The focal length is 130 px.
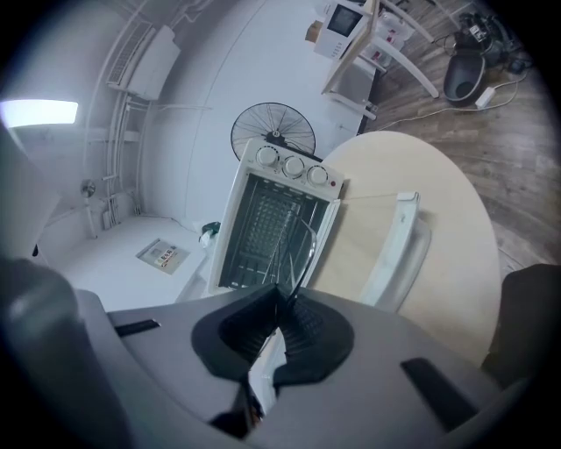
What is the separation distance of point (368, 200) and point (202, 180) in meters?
1.952

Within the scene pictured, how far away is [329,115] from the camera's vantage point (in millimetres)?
1332

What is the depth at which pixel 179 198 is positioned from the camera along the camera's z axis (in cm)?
173.2

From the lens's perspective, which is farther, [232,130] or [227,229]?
[232,130]

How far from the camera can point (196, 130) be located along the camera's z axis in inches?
54.66

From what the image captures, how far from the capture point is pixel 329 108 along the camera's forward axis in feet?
4.257

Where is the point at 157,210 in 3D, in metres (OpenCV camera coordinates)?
(-2.067, -0.188, 1.788)

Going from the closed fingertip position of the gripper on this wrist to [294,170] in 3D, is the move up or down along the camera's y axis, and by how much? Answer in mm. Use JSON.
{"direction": "up", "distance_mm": 165}

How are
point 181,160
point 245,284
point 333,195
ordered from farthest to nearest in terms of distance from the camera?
1. point 181,160
2. point 245,284
3. point 333,195

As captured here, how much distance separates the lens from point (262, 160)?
10.60 inches

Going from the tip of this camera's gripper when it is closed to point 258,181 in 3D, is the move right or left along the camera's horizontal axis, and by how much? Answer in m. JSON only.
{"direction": "left", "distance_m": 0.045}

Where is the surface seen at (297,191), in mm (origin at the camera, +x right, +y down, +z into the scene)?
(49, -78, 334)

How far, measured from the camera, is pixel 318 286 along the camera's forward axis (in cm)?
30.3

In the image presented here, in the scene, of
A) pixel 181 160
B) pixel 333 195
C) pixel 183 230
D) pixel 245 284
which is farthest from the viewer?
pixel 183 230

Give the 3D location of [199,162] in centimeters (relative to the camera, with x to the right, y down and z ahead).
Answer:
(-107.4, -80.4, 155.4)

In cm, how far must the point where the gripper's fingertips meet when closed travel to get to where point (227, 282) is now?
31.4

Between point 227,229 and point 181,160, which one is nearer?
point 227,229

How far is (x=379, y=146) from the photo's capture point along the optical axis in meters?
0.224

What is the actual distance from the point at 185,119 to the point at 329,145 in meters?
1.960

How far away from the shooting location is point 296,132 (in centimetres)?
110.2

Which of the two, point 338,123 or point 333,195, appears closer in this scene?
point 333,195

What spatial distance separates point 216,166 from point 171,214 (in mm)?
1155

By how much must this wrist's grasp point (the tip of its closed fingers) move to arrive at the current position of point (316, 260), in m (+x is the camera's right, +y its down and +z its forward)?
(0.101, 0.043, 0.204)

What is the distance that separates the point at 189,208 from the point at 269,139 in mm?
1543

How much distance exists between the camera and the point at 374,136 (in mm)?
245

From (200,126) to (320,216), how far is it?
1973mm

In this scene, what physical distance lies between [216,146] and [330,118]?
148.1cm
